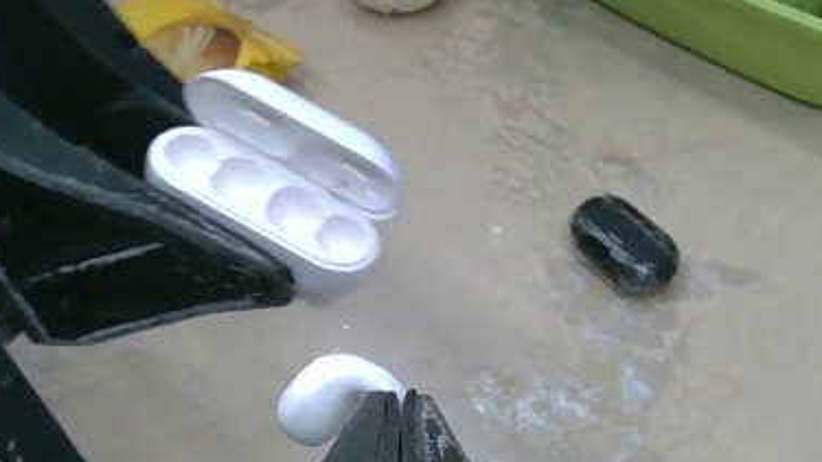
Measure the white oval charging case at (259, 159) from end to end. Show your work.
Actual span ~ 6.7 cm
Edge pixels: (187, 105), (380, 249)
Span in pixels = sqrt((380 - 187)**2 + (249 - 105)**2) = 241 px
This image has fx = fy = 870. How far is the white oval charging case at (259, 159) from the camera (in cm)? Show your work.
Distance from the camera = focal length * actual span / span in pixels = 870 * 6.7 / 241 = 24.2 cm
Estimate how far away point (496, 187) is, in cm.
52.8
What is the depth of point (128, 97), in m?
0.249
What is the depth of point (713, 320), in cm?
46.3
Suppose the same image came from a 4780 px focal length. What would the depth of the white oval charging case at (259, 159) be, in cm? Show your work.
Distance from the camera = focal length * actual span / span in pixels = 4780 * 6.7 / 241 = 132.9 cm
